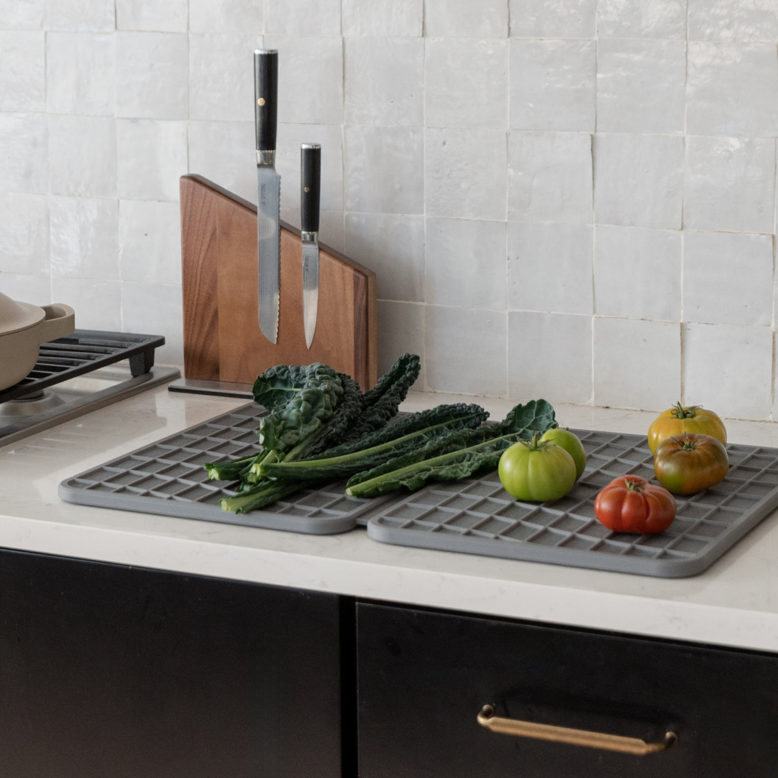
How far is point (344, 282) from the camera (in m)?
3.28
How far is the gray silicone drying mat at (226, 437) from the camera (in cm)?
285.8
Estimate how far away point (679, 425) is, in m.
2.89
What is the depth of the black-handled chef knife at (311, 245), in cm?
316.3
